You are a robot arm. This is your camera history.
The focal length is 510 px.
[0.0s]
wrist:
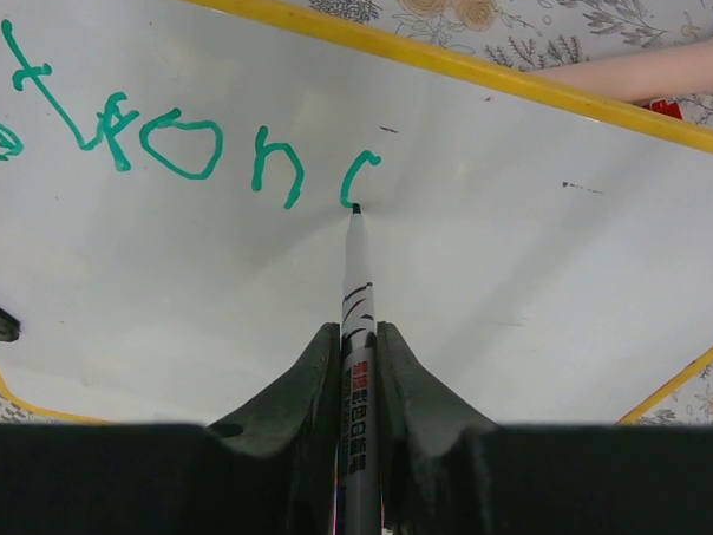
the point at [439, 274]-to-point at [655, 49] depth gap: 0.19 meters.
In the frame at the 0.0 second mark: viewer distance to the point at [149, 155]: 0.18 meters.
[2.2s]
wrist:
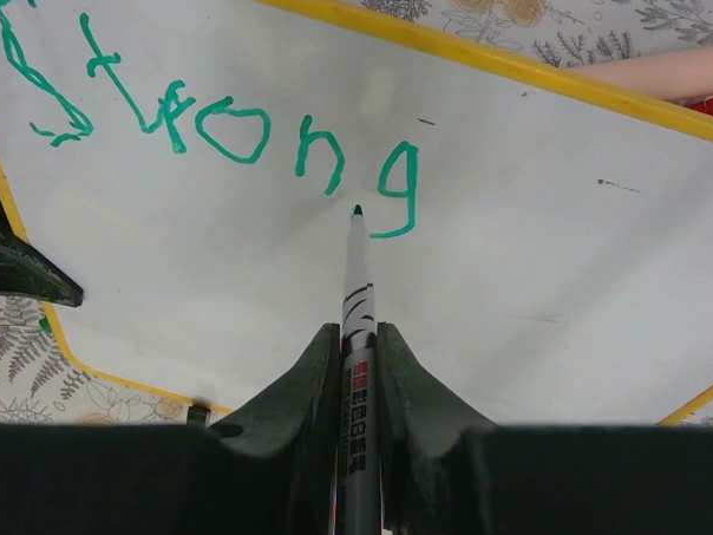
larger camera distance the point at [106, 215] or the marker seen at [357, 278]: The point at [106, 215].
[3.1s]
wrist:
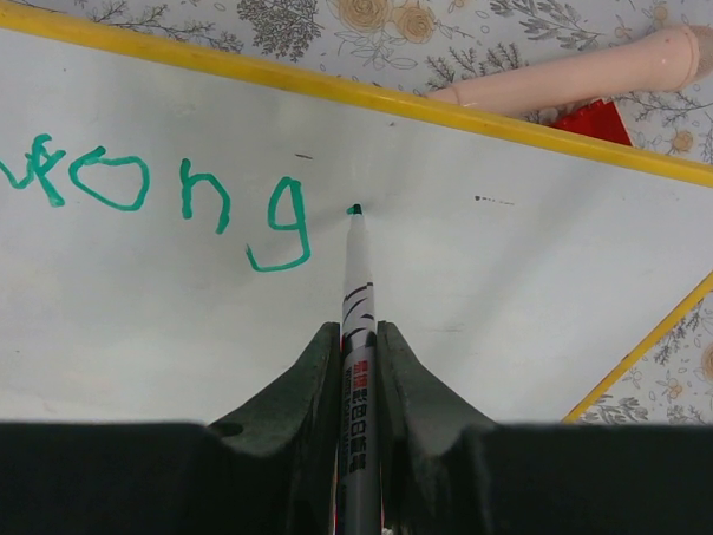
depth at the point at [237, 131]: 0.17 meters.
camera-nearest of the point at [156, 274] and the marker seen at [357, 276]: The marker seen at [357, 276].
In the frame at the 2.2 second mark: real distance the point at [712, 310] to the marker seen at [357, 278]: 0.15 meters.
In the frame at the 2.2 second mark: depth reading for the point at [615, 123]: 0.16 meters.
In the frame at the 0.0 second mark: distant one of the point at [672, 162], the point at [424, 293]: The point at [424, 293].
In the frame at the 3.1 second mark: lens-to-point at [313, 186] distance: 0.18 meters.
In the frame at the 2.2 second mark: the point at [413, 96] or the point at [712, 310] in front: The point at [413, 96].
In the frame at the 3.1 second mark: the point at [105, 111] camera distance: 0.16 meters.
